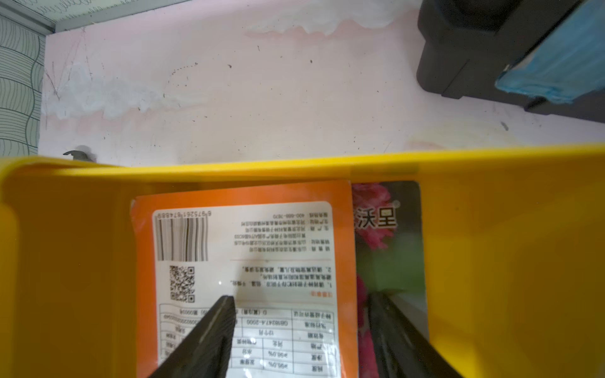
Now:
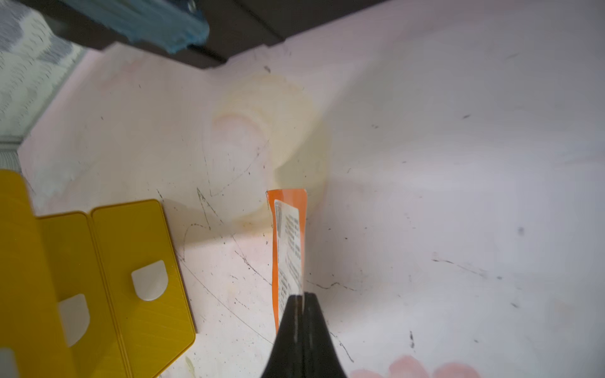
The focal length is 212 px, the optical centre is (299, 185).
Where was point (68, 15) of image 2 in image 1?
[523, 33]
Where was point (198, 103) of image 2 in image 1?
[396, 116]
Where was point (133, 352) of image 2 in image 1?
hidden
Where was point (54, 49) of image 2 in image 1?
out of view
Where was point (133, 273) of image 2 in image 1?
hidden
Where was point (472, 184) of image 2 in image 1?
out of view
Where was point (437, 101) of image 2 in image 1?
out of view
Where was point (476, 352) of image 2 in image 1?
out of view
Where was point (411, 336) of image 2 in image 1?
out of view
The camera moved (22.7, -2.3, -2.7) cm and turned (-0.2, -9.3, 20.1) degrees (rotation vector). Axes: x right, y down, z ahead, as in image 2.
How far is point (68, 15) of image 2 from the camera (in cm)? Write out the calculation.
Match in image 1: (523, 33)
Lens distortion: small, but non-square pixels can throw off triangulation
Depth ≈ 11.8 cm
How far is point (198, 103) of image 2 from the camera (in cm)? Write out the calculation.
Match in image 1: (396, 116)
Lens distortion: small
With the camera's turn undone = (396, 116) rotated by (0.2, 9.3, -20.1) degrees = (407, 72)
Disparity in x = 407 − 198 = 209 px
Pixels from centre = 407 − 299 = 108 px
Depth = (focal length × move right − pixels from centre × move ahead) / disparity = (212 × 22.7 − 108 × (-2.7)) / 209 = (4812.4 − (-291.6)) / 209 = 5104 / 209 = 24.4 cm
